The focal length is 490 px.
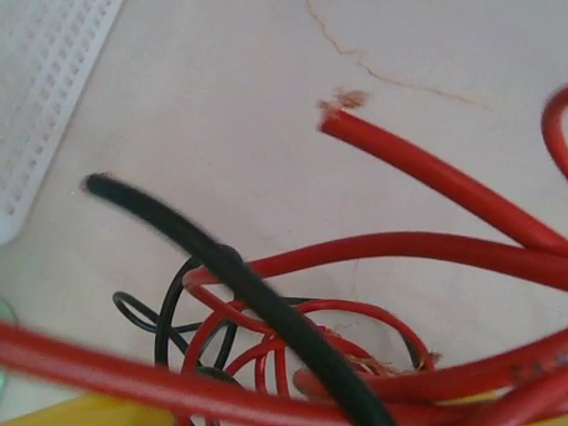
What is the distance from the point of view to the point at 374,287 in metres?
0.20

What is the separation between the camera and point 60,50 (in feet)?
1.01

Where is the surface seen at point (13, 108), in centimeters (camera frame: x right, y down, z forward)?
(-15.2, -5.9, 27.3)

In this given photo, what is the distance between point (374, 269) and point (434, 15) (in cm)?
13.7

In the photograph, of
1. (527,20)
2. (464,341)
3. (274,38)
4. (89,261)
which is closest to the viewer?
(464,341)

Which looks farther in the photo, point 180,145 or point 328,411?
point 180,145

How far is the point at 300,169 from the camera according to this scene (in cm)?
23.8

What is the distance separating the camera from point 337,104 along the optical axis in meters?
0.24

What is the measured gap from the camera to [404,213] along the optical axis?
0.21 m

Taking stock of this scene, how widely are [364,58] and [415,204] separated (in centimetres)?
9.1

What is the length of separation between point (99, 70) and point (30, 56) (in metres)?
0.07

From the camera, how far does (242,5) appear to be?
1.036 ft

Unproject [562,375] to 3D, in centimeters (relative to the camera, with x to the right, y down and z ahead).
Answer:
(3.6, 2.1, 6.4)

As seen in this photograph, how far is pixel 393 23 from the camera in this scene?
25.7 cm

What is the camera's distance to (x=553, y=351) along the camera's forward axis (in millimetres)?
65

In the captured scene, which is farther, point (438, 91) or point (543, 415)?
point (438, 91)

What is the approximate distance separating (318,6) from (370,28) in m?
0.04

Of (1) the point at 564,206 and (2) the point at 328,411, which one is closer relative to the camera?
(2) the point at 328,411

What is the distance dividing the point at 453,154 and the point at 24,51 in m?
0.24

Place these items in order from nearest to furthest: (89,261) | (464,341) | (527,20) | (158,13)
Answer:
(464,341) → (527,20) → (89,261) → (158,13)

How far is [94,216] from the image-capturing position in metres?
0.28

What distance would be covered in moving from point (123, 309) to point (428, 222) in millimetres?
149

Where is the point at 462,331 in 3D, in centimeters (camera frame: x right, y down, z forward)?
(6.4, 4.2, 17.6)
